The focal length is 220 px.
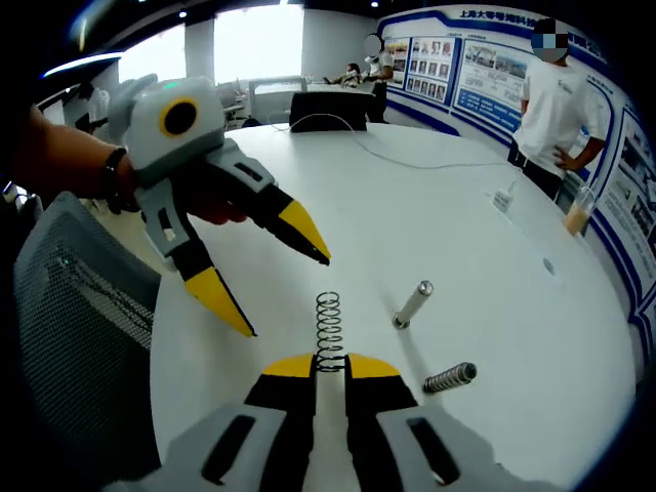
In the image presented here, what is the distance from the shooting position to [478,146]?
747 millimetres

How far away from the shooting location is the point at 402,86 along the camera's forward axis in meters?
2.817

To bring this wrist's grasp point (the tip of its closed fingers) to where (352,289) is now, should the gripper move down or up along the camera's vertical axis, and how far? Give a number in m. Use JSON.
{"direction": "up", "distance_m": 0.027}

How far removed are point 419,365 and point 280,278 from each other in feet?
0.507

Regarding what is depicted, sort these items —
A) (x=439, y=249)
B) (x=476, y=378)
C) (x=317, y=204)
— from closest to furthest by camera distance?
(x=476, y=378), (x=439, y=249), (x=317, y=204)

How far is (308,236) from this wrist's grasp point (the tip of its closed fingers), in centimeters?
7.8

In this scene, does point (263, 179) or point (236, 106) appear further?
point (236, 106)

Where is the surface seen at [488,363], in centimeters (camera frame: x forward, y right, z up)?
(15.2, 15.6, -11.0)

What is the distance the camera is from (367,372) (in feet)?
0.271

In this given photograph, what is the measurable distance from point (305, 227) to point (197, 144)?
104mm

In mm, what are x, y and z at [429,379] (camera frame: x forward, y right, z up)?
(141, 80, -103)

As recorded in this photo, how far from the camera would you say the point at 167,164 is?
0.359 feet

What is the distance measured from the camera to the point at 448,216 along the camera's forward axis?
0.305m

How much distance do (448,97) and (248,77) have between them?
11.833 ft

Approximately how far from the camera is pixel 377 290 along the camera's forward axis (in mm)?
208

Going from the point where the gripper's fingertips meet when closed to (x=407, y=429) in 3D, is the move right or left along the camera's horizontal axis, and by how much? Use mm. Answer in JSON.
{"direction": "right", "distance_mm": 19}

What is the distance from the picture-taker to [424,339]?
173 mm

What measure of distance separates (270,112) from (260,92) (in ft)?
0.640

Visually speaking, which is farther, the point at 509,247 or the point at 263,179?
the point at 509,247

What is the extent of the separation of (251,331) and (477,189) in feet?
1.676

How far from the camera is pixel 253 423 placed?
46 millimetres

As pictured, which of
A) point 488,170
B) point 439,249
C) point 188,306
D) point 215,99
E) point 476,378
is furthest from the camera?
point 488,170

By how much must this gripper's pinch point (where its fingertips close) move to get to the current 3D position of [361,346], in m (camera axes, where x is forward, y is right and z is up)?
(0.042, 0.021, -0.017)

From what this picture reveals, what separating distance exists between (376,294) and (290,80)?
6.160ft

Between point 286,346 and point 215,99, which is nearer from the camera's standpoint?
point 215,99

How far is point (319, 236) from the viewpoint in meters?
0.149

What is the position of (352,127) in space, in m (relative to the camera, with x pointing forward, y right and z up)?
(0.567, 0.061, 0.375)
